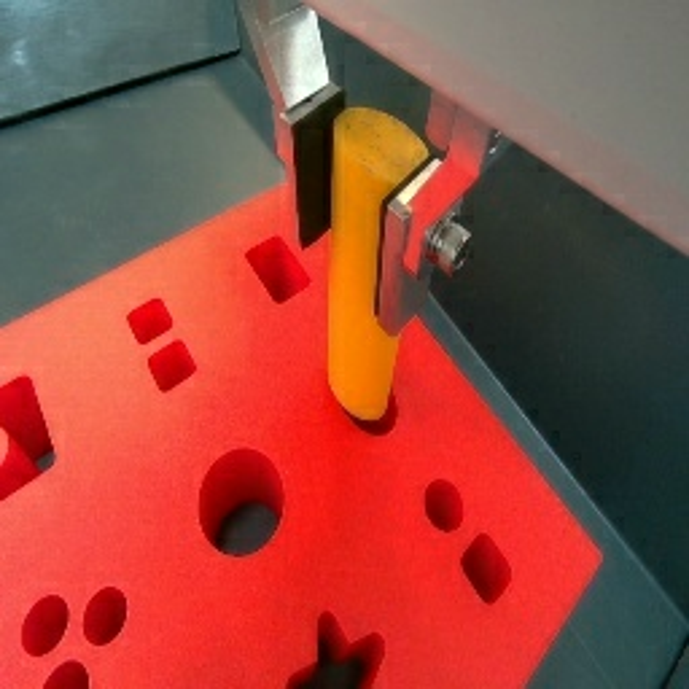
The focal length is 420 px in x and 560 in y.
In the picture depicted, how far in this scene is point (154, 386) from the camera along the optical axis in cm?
19.6

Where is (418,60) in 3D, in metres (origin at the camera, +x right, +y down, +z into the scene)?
(0.015, -0.038, 0.075)

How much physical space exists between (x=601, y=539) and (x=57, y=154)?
0.434 metres

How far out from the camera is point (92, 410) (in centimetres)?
18.7

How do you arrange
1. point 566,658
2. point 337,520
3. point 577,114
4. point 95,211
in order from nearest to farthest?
point 577,114
point 337,520
point 566,658
point 95,211

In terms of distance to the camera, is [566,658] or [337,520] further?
[566,658]

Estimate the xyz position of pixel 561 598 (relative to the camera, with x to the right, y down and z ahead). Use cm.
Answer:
(9.3, 7.9, 17.2)

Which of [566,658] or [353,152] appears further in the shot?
[566,658]

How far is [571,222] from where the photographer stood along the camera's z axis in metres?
0.229

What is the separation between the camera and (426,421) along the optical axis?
0.203 metres

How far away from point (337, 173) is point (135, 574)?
0.134 m

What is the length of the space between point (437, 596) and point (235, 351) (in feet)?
0.406

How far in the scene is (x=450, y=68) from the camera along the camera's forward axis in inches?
2.80

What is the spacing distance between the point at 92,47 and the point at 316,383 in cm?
33.2

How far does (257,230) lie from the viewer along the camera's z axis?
0.248 metres

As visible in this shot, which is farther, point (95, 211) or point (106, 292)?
point (95, 211)

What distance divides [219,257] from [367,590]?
152 millimetres

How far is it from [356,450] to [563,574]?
0.096 meters

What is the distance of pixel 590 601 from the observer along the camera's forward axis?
222 mm

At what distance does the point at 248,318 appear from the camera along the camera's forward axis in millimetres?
219

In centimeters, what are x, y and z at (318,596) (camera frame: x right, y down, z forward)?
(-0.7, 7.4, 16.3)

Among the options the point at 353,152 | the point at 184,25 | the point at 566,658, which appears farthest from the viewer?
the point at 184,25

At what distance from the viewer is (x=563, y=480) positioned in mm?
252
